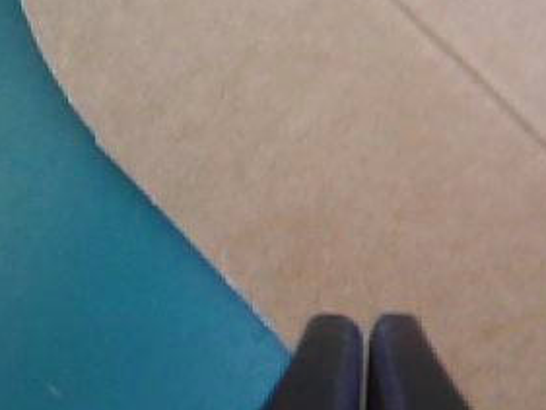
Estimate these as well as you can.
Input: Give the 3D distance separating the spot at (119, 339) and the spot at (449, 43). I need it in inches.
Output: 5.2
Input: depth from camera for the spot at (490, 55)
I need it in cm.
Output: 26.8
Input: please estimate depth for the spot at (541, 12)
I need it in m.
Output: 0.265
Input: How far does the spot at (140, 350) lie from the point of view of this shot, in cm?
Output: 29.5
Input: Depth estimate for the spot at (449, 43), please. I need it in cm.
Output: 27.2
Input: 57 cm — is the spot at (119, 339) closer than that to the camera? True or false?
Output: True.
